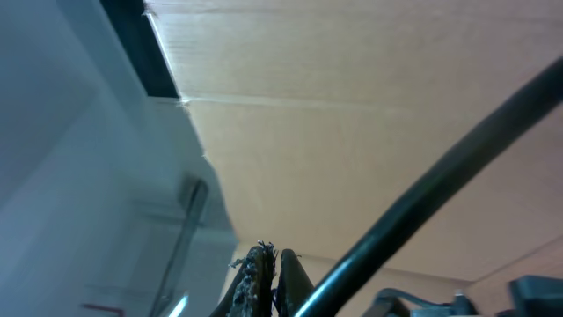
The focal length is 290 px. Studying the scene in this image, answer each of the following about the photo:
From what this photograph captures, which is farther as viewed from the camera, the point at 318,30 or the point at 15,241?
the point at 15,241

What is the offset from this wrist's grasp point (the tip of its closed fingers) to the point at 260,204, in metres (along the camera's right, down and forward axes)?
(-0.047, 0.087, 0.639)

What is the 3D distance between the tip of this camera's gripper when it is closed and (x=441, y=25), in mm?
332

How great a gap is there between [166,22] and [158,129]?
3180mm

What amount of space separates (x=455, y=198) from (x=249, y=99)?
452 millimetres

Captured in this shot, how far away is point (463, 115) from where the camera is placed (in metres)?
0.40

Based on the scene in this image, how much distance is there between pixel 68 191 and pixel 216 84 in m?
2.60

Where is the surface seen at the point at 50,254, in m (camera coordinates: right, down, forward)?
(-1.856, 0.794, 2.295)

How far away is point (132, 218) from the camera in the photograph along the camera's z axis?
3192 millimetres

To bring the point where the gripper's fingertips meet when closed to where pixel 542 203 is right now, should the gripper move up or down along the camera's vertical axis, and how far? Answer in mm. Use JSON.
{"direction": "down", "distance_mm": 52}

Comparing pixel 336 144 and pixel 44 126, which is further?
pixel 44 126

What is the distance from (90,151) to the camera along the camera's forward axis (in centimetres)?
251.1

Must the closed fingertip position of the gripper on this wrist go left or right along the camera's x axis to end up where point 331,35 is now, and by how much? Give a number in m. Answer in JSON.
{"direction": "right", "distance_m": 0.062}

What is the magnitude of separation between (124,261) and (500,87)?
364.5cm

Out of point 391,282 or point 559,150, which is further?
point 391,282

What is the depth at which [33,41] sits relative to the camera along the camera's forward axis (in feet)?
6.21

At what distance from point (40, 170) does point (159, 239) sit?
5.832 ft

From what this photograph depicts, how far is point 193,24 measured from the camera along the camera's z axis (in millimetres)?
347

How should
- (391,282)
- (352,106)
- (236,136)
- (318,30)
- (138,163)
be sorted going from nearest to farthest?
(318,30) < (352,106) < (236,136) < (391,282) < (138,163)

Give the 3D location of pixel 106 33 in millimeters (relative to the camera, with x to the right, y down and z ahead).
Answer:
(-1469, -1053, 2401)

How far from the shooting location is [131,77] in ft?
9.08

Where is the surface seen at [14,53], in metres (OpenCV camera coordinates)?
(-1.682, -0.660, 1.801)

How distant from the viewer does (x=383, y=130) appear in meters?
0.45

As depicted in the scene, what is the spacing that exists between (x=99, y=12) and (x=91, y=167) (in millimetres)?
1318

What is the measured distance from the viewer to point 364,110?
0.42 m

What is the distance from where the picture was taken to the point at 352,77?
0.38 m

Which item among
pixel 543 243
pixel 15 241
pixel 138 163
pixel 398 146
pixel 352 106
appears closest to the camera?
pixel 352 106
